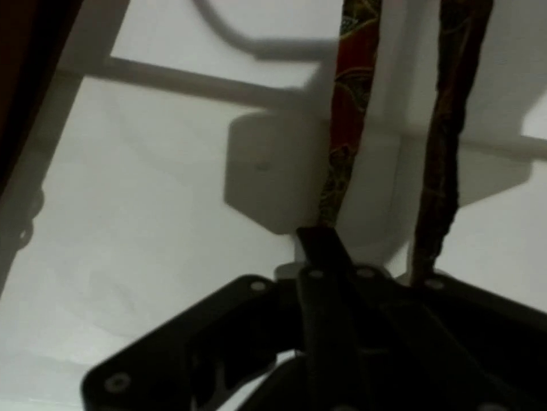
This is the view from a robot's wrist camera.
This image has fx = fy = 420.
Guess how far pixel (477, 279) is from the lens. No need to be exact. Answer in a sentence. The z-distance from the camera to pixel (477, 279) is 20 cm.
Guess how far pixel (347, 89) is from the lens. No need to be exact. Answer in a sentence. The z-distance from the camera to pixel (347, 89) is 16 cm.
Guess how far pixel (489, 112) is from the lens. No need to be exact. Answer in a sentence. The z-distance from the camera to pixel (489, 112) is 21 cm.
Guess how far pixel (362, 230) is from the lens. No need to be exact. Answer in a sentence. The z-distance from the camera to pixel (362, 230) is 19 cm.
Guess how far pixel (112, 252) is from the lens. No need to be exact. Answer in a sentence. The z-distance from the camera to pixel (112, 252) is 17 cm.
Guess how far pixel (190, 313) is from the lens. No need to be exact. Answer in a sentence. The z-distance from the camera to pixel (190, 313) is 11 cm.
